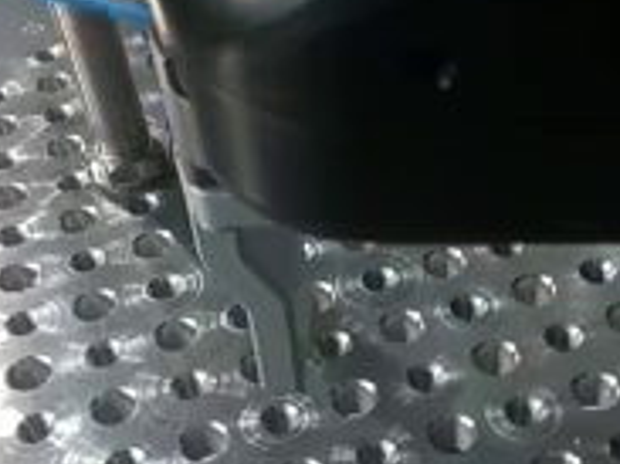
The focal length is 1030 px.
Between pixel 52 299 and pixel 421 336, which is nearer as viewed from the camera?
pixel 421 336

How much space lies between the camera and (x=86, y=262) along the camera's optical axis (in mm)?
228

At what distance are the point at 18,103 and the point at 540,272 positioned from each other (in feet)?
0.470

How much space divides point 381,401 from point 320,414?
0.038ft

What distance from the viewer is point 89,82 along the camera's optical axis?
9.04 inches

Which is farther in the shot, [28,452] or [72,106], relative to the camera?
[72,106]

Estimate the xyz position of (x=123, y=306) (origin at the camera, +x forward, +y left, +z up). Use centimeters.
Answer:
(21.6, 3.8, -1.6)

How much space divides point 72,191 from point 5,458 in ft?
0.246

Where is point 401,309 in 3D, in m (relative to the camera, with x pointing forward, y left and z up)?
(0.206, -0.018, -0.016)

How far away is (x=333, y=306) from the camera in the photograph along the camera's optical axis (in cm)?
20.9

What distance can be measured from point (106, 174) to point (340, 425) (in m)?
0.092

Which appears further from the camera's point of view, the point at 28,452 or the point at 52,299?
the point at 52,299

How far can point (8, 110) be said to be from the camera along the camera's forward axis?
0.893 ft

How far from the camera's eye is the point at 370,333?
7.94 inches

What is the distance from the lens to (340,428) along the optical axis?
0.610ft

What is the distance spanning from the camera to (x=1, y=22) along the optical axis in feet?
1.001

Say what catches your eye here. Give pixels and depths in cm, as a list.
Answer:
- steel post (83,49): 22.5 cm

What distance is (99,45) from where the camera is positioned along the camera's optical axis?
22.6 cm
